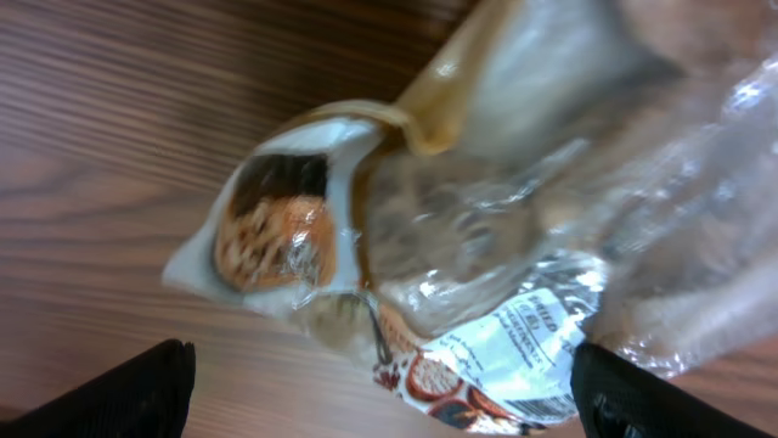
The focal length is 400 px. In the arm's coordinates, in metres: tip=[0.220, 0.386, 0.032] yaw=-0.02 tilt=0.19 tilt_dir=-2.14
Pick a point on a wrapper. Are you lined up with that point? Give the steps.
Wrapper: at (519, 213)
Spot straight below the gripper: (397, 260)
Error right in the picture: about 0.031 m
Error up in the picture: about 0.028 m
Picture right, in the arm's axes = (cos(yaw), sin(yaw)) = (cos(-0.02), sin(-0.02)) = (1.000, -0.020)
Picture up, in the arm's axes = (-sin(yaw), cos(yaw)) = (0.020, 1.000)
Move = error right * picture right + error up * picture up = 0.031 * (1.000, -0.020) + 0.028 * (0.020, 1.000) = (0.032, 0.027) m
Target = tip + move = (0.220, 0.386) + (0.032, 0.027) = (0.252, 0.413) m
Length of the move = sqrt(0.032^2 + 0.027^2) = 0.042 m
Lined up (within 0.02 m)? 0.042 >= 0.02, so no
